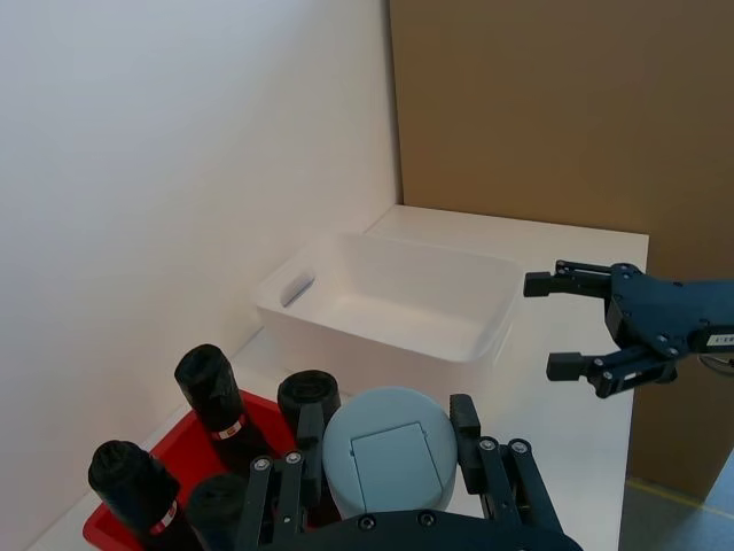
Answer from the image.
In the actual world, the brown panel near x=551, y=115 is how far from point x=631, y=362?
63.0 cm
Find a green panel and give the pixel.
green panel not visible
